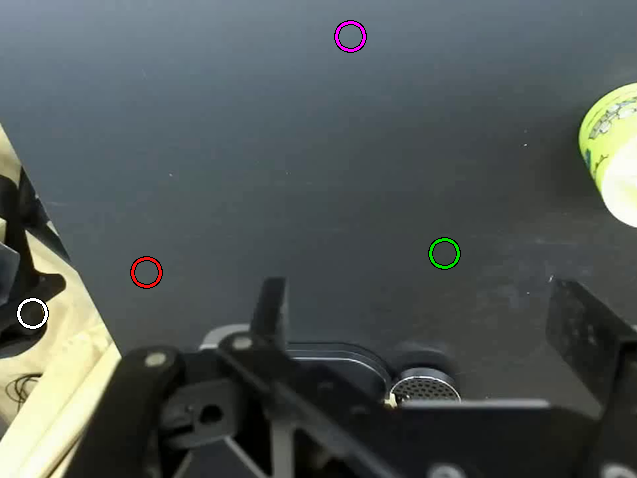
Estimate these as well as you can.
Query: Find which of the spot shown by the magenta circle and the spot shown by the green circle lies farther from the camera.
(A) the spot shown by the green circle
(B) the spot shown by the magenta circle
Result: (A) the spot shown by the green circle
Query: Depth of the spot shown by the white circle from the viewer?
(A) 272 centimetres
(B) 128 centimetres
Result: (B) 128 centimetres
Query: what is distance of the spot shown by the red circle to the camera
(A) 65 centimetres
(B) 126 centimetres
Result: (A) 65 centimetres
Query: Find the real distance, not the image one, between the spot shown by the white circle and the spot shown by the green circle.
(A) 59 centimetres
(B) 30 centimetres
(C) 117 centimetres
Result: (C) 117 centimetres
